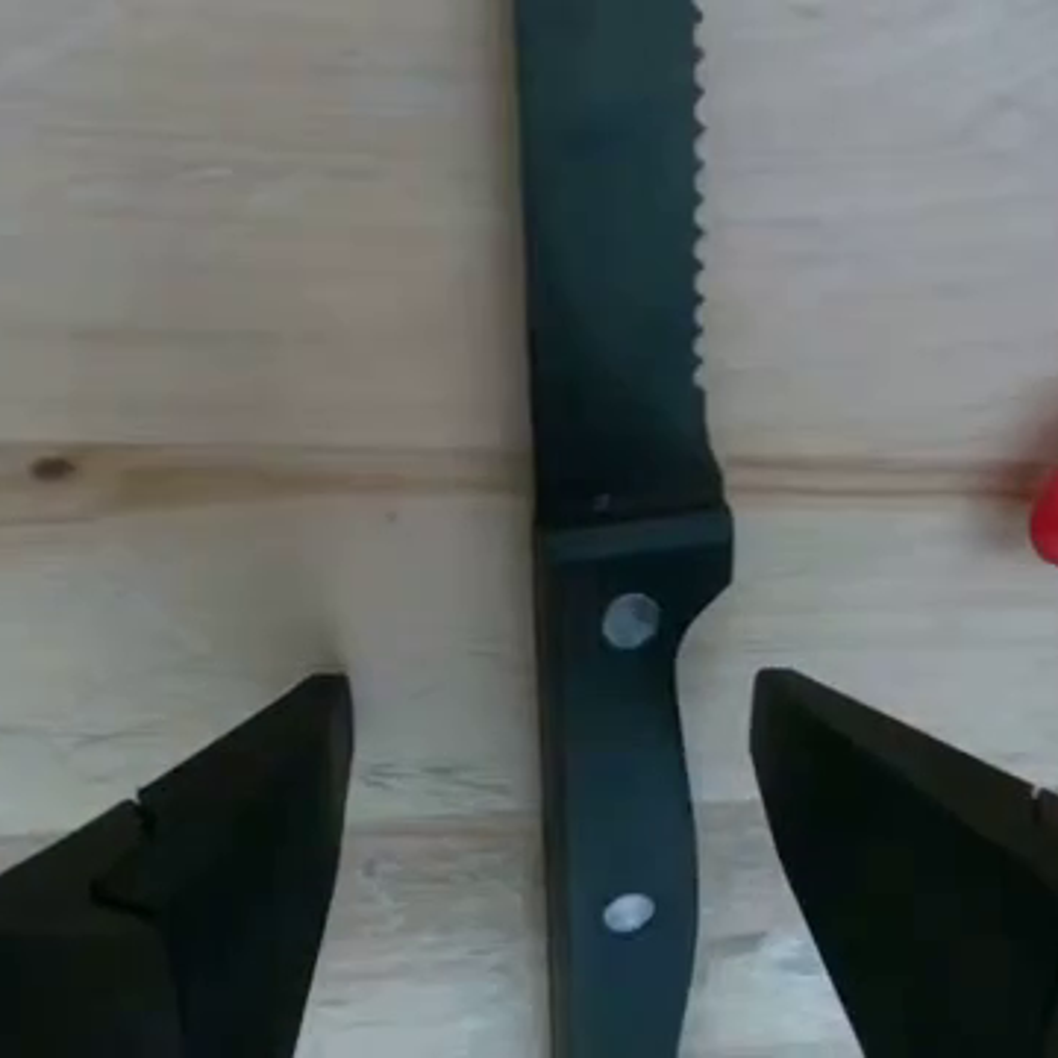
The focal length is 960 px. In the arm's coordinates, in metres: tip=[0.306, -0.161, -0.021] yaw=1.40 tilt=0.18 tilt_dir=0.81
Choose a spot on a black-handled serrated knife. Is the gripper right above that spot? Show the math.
Black-handled serrated knife: pixel (615, 589)
Going straight down, the gripper lands at: (539, 704)
Error right in the image ≈ 0.005 m
Error up in the image ≈ 0.020 m
Image right, in the arm's axes = (cos(yaw), sin(yaw)) = (cos(1.40), sin(1.40)) = (0.170, 0.985)
Image up, in the arm's axes = (-sin(yaw), cos(yaw)) = (-0.985, 0.170)
Move = error right · image right + error up · image up = 0.005 · (0.170, 0.985) + 0.020 · (-0.985, 0.170) = (-0.019, 0.008) m
New position = tip + move = (0.306, -0.161) + (-0.019, 0.008) = (0.287, -0.153) m
Distance to move = √((-0.019)² + 0.008²) = 0.021 m
Lined up (within 0.02 m)? 0.021 ≥ 0.02, so no
